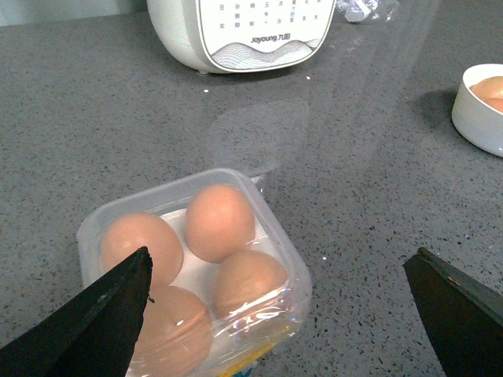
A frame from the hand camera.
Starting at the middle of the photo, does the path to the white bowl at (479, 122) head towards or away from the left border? Away from.
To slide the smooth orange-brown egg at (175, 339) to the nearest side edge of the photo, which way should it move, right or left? Left.
